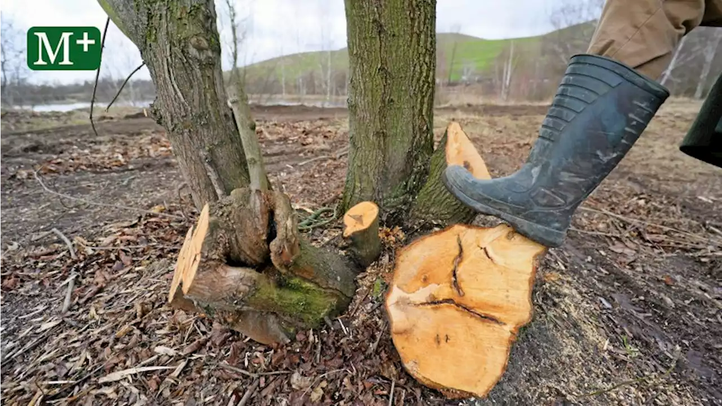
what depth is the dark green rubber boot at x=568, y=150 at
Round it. 64 centimetres.
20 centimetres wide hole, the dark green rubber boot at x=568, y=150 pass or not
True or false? True.
